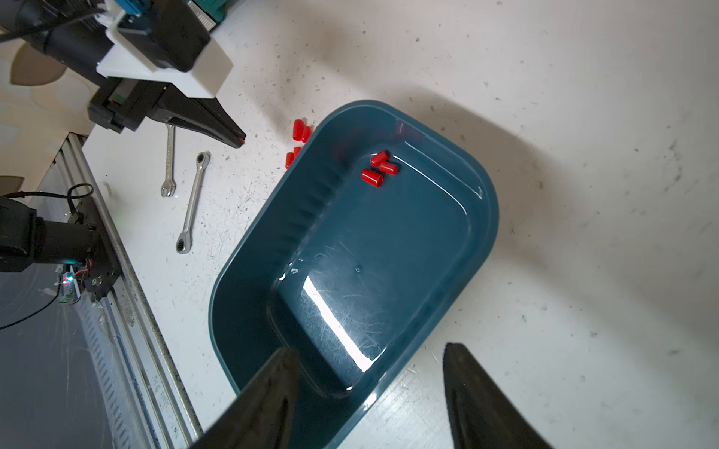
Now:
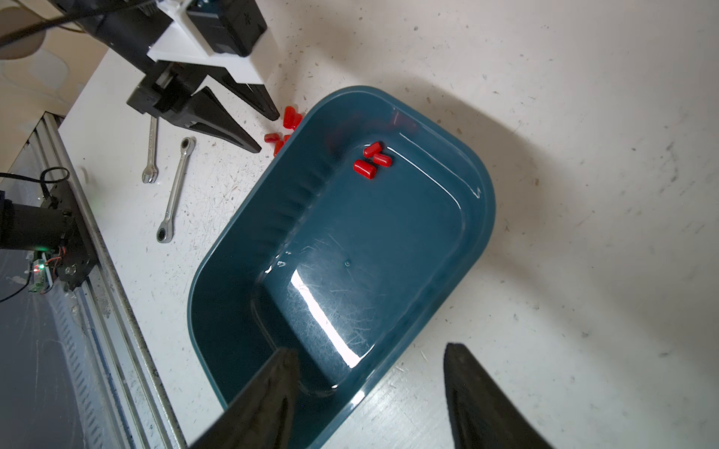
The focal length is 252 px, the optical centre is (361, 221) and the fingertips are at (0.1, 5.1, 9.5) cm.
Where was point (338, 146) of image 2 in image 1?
[346, 156]
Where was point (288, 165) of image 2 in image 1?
[300, 176]
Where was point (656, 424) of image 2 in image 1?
[668, 422]
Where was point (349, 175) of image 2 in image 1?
[357, 183]
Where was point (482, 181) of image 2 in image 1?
[485, 187]
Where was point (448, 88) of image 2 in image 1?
[451, 97]
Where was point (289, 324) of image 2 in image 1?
[304, 329]
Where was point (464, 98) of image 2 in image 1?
[466, 105]
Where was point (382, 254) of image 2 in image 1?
[391, 259]
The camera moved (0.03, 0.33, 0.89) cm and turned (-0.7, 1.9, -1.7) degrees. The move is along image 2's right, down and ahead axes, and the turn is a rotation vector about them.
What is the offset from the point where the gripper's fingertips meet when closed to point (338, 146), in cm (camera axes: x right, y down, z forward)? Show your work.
Same point in image 1: (346, 156)
Lens distortion: small
Without the rotation = (346, 156) rotated by (0.7, -1.9, 1.7) degrees = (340, 152)
Disparity in y = 152 - 146 = 6 px, too small to triangulate
Depth ~ 24.3 cm
Right of the camera ~ -2.2 cm
Down from the camera ~ -6.7 cm
Offset = (right, down, depth) - fingertips = (-2.2, -6.7, 24.3) - (0.1, 5.1, 9.5) = (-2.3, -11.8, 14.8) cm
Would the fingertips close on that exact spot? no
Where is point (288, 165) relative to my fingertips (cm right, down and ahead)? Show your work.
Same point in image 1: (300, 176)
Lens distortion: small
Without the rotation = (300, 176) rotated by (0.7, -1.9, 1.7) degrees = (292, 170)
Disparity in y = 170 - 165 = 5 px, too small to triangulate
Depth ~ 22.0 cm
Right of the camera ~ -6.4 cm
Down from the camera ~ -4.6 cm
Offset = (right, down, depth) - fingertips = (-6.4, -4.6, 22.0) - (0.1, 5.1, 9.5) = (-6.5, -9.7, 12.5) cm
Would the fingertips close on that exact spot? no
